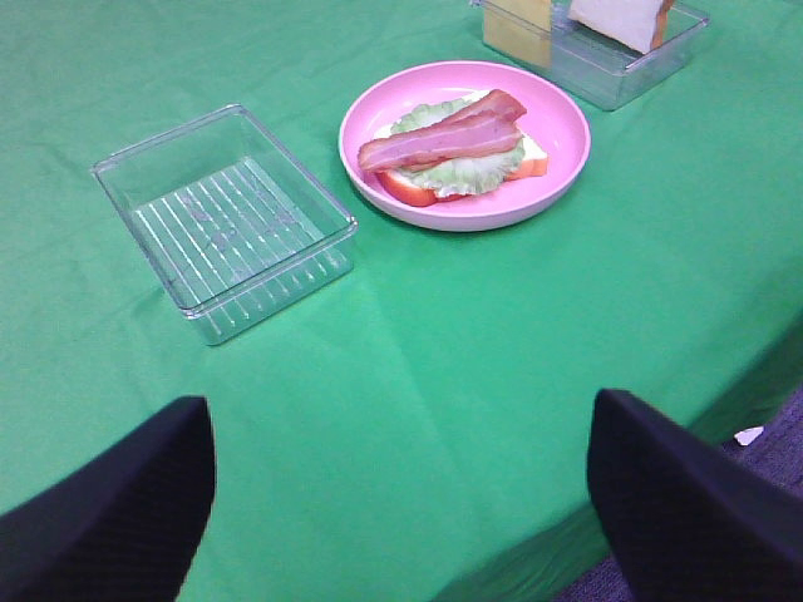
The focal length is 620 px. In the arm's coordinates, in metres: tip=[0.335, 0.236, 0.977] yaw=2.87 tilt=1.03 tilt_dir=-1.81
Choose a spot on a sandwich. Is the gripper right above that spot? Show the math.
Sandwich: at (453, 149)
Spot straight below the gripper: below the image
Gap right in the image ~ 0.037 m
Gap up in the image ~ 0.344 m
Image right, in the arm's axes = (cos(yaw), sin(yaw)) = (cos(2.87), sin(2.87)) = (-0.963, 0.268)
Image up, in the arm's axes = (-sin(yaw), cos(yaw)) = (-0.268, -0.963)
Move = gap right * image right + gap up * image up = 0.037 * (-0.963, 0.268) + 0.344 * (-0.268, -0.963) = (-0.128, -0.321) m
New position = tip + move = (0.335, 0.236) + (-0.128, -0.321) = (0.207, -0.085) m
Length of the move = sqrt((-0.128)**2 + (-0.321)**2) = 0.346 m
Lined up (within 0.02 m)? 0.346 >= 0.02, so no
